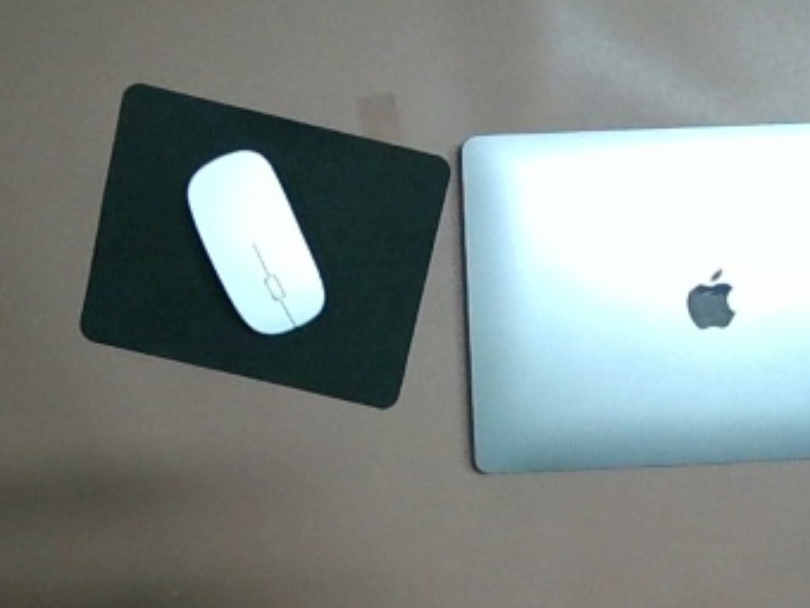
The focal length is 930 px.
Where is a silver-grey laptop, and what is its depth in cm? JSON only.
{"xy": [706, 294], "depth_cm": 58.2}
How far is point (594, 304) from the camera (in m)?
0.58
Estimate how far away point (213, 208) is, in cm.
55.7
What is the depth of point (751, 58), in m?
0.57
